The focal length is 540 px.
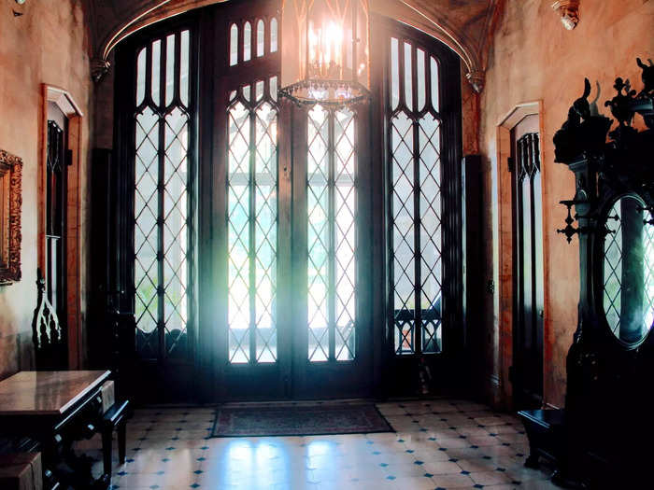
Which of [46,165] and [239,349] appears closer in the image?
[46,165]

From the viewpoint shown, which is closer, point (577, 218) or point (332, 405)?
point (577, 218)

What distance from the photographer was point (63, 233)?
515cm

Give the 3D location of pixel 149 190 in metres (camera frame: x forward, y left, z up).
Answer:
(5.97, 1.96, 0.60)

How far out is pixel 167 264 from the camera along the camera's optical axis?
5.96 m

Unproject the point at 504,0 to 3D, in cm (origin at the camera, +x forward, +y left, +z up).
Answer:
(561, -185, 254)

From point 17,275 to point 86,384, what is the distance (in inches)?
40.7

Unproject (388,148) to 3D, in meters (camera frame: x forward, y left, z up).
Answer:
(6.26, -0.71, 1.12)

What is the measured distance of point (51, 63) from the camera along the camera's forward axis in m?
4.45

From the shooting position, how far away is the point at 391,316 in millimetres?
6191

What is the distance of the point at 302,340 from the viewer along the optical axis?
19.9 feet

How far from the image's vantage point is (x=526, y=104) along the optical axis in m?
4.99

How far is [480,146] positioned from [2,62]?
15.3 feet

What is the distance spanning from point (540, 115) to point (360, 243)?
2.34 meters

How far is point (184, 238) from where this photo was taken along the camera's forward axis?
19.7ft

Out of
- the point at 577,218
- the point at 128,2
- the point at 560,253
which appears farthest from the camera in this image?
the point at 128,2

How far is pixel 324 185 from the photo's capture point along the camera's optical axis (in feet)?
20.4

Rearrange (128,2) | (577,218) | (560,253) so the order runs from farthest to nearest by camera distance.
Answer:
(128,2), (560,253), (577,218)

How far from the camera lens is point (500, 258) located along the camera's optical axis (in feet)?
18.3

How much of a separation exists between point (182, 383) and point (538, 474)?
3.71 meters

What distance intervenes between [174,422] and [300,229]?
2400mm

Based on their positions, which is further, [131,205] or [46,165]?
[131,205]

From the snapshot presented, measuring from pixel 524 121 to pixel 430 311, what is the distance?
2.31 m
